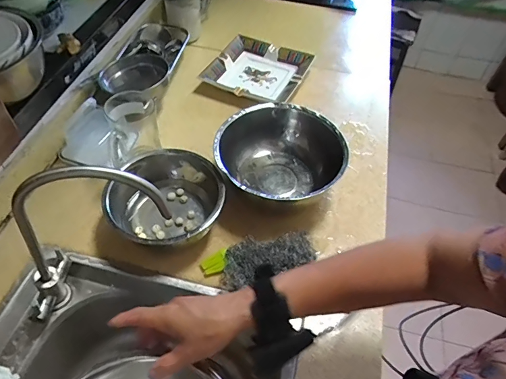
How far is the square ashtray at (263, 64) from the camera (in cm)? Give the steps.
Edges: (198, 77), (314, 55)
Actual size ≈ 25.2 cm
Apparent size = √((314 - 198)² + (77 - 55)²) = 118 px
Focal length ≈ 380 px
Depth = focal length · actual size / apparent size = 380 · 25.2 / 118 = 81.2 cm
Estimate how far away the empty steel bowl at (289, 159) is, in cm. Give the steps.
Edges: (212, 153), (349, 153)
Actual size ≈ 22.5 cm
Apparent size = 349 - 212 = 137 px
Depth = focal length · actual size / apparent size = 380 · 22.5 / 137 = 62.4 cm
